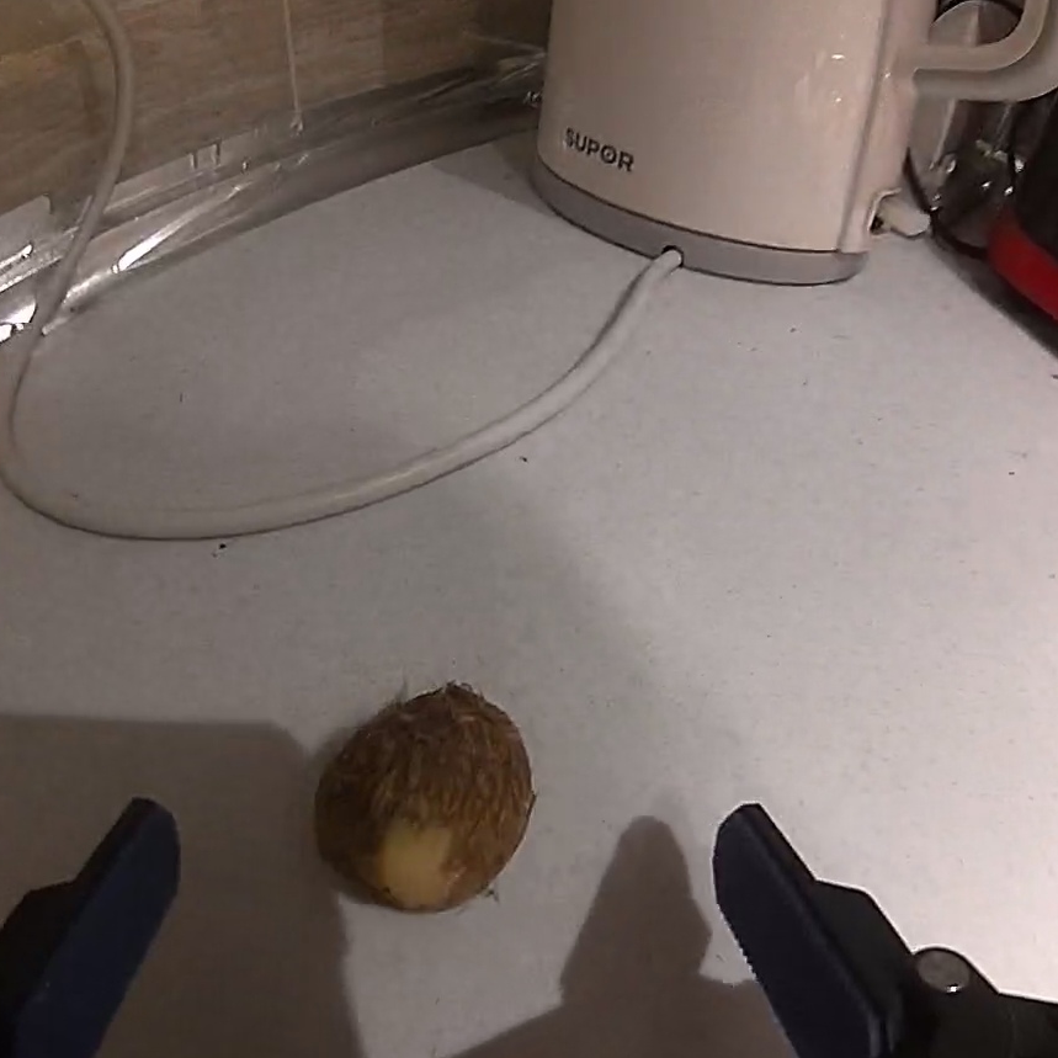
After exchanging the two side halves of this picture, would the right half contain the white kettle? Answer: No.
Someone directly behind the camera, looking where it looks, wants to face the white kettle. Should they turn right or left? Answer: Right.
